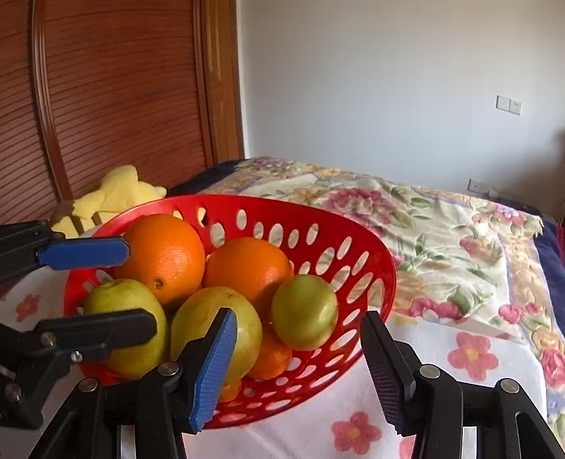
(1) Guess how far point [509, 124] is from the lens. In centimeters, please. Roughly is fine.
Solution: It's about 126 cm away.
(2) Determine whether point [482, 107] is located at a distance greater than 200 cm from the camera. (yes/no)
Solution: No.
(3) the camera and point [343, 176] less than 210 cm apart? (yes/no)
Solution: Yes.
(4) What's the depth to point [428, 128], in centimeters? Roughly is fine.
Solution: 158 cm.
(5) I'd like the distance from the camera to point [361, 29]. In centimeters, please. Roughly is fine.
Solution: The depth is 146 cm.
